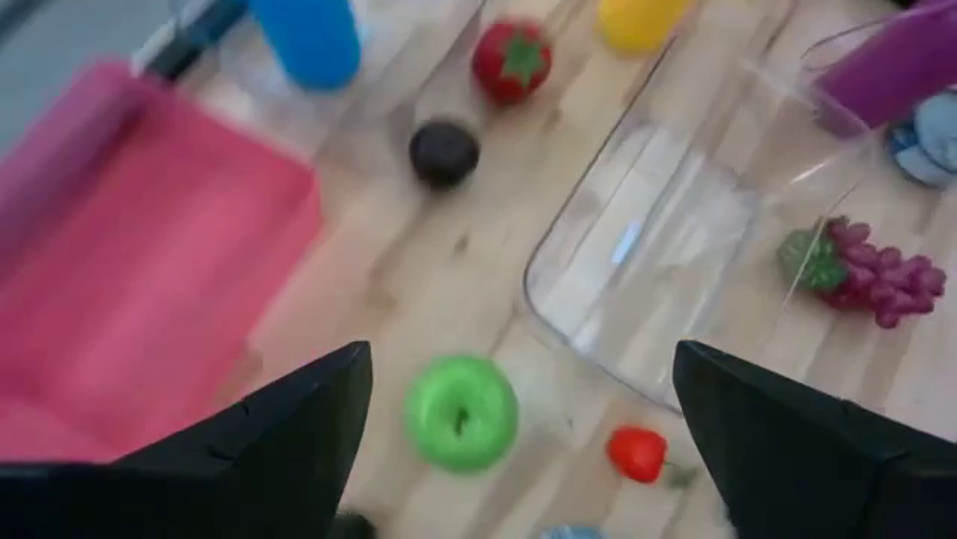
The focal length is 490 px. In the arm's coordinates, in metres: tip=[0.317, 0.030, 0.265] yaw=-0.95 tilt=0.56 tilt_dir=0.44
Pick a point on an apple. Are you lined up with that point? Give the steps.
Apple: pixel (459, 412)
Spot straight below the gripper: (463, 369)
Gap right in the picture ~ -0.003 m
Gap up in the picture ~ -0.027 m
Picture right, in the arm's axes = (cos(yaw), sin(yaw)) = (cos(-0.95), sin(-0.95)) = (0.582, -0.813)
Picture up, in the arm's axes = (-sin(yaw), cos(yaw)) = (0.813, 0.582)
Move = gap right * picture right + gap up * picture up = -0.003 * (0.582, -0.813) + (-0.027) * (0.813, 0.582) = (-0.024, -0.013) m
Goal = tip + move = (0.317, 0.030) + (-0.024, -0.013) = (0.293, 0.017) m
Distance to move = sqrt((-0.024)**2 + (-0.013)**2) = 0.027 m
Lined up (within 0.02 m)? 0.027 >= 0.02, so no
